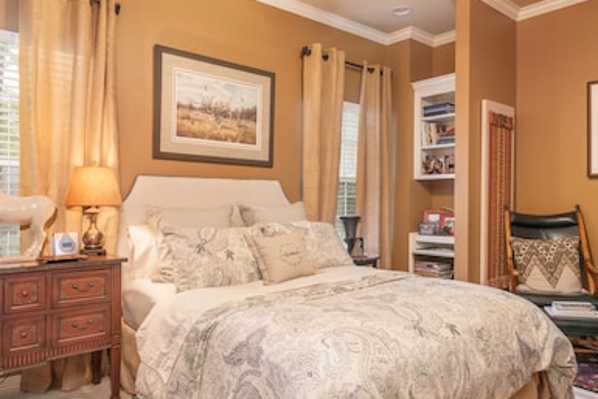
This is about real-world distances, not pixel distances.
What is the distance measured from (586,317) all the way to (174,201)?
2901 millimetres

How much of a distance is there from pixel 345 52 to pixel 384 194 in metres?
1.45

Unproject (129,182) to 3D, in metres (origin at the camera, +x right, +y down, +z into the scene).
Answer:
(-1.15, -0.12, 3.24)

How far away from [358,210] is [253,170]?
1.19 m

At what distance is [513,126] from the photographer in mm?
4191

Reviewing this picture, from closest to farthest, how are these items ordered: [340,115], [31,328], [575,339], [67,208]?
[31,328]
[67,208]
[575,339]
[340,115]

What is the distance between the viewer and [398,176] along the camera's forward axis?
479 cm

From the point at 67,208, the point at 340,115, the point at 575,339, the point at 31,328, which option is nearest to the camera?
the point at 31,328

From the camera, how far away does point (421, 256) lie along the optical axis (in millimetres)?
4618

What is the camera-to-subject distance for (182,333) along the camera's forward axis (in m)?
2.08

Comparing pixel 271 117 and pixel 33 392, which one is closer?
pixel 33 392

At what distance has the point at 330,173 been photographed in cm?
421

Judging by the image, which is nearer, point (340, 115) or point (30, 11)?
point (30, 11)

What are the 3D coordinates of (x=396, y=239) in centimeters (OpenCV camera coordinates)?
(101, 41, 473)

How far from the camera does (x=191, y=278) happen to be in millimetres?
2496

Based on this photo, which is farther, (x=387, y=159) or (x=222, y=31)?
(x=387, y=159)

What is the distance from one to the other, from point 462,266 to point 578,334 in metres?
0.99

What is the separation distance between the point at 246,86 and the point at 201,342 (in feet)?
7.81

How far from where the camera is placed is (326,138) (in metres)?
4.20

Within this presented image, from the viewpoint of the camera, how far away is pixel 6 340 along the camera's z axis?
7.56 ft

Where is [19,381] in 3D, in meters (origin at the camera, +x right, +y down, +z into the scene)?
(-1.67, 1.09, 2.87)

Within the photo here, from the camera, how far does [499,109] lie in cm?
400

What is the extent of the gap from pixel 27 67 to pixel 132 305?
1499 millimetres
